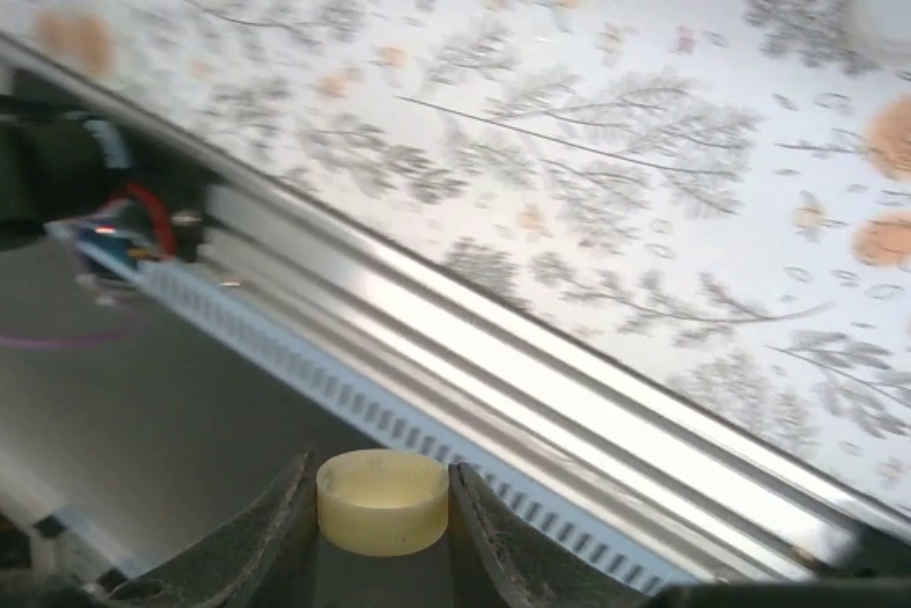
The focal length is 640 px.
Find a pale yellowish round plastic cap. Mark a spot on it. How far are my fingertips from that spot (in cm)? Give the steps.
Where the fingertips would meet: pixel (385, 471), depth: about 14.9 cm
Pale yellowish round plastic cap: pixel (380, 497), depth: about 11.4 cm
Forward = object depth - fingertip depth = 11.4 - 14.9 = -3.5 cm
Right of the fingertips: about 0.0 cm
Down from the fingertips: about 0.0 cm
Straight-line distance = sqrt(forward^2 + right^2 + down^2) = sqrt((-3.5)^2 + 0.0^2 + 0.0^2) = 3.5 cm
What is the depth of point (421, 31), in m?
0.308
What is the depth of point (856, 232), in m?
0.253
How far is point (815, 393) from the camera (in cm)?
28.4
